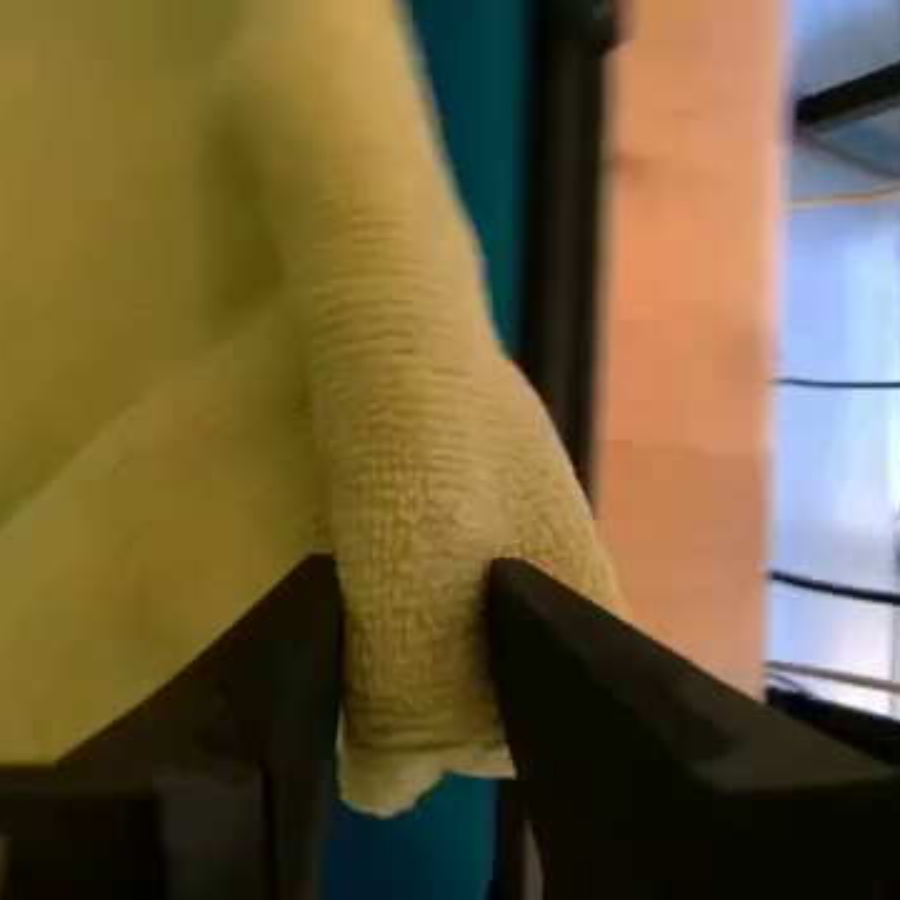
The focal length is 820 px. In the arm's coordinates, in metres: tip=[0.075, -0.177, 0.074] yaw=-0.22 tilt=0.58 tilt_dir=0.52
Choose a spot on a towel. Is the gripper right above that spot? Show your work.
Towel: at (28, 353)
Spot straight below the gripper: (433, 584)
Gap right in the picture: about -0.045 m
Gap up in the picture: about 0.037 m
Picture right, in the arm's axes = (cos(yaw), sin(yaw)) = (cos(-0.22), sin(-0.22)) = (0.976, -0.218)
Picture up, in the arm's axes = (-sin(yaw), cos(yaw)) = (0.218, 0.976)
Move = gap right * picture right + gap up * picture up = -0.045 * (0.976, -0.218) + 0.037 * (0.218, 0.976) = (-0.036, 0.046) m
Target = tip + move = (0.075, -0.177) + (-0.036, 0.046) = (0.039, -0.131) m
Length of the move = sqrt((-0.036)^2 + 0.046^2) = 0.058 m
Lined up (within 0.02 m)? 0.058 >= 0.02, so no
